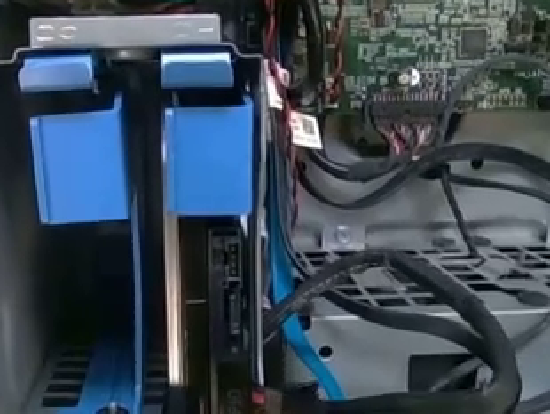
estimated depth of the disk located at (227, 297) ... 18 centimeters
estimated depth of the spot at (68, 242) ... 29 centimeters
estimated depth of the spot at (7, 180) ... 18 centimeters
estimated depth of the spot at (4, 102) ... 17 centimeters
estimated depth of the spot at (149, 135) ... 18 centimeters
estimated depth of the spot at (430, 34) ... 31 centimeters
